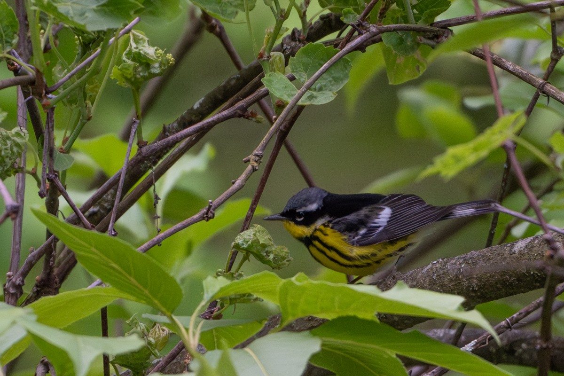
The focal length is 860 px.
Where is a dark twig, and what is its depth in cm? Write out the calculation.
Location: (265, 176)
Endpoints: (226, 270), (299, 106)
Size in the image = √((299 - 226)² + (270 - 106)²) = 180 px
Actual size ≈ 10.5 cm
Distance from the camera = focal length × actual size / size in the image = 860 × 10.5 / 180 = 50.2 cm
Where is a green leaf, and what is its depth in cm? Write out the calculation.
Location: (344, 299)
Endpoints: (204, 285), (490, 325)
Size in the image = √((490 - 204)² + (325 - 285)²) = 289 px
Actual size ≈ 12.7 cm
Distance from the camera = focal length × actual size / size in the image = 860 × 12.7 / 289 = 37.8 cm
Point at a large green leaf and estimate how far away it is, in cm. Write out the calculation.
Location: (118, 264)
Endpoints: (32, 210), (178, 302)
Size in the image = √((178 - 32)² + (302 - 210)²) = 173 px
Actual size ≈ 7.7 cm
Distance from the camera = focal length × actual size / size in the image = 860 × 7.7 / 173 = 38.3 cm
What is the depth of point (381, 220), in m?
0.71
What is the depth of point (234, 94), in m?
0.53
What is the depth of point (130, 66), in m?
0.45
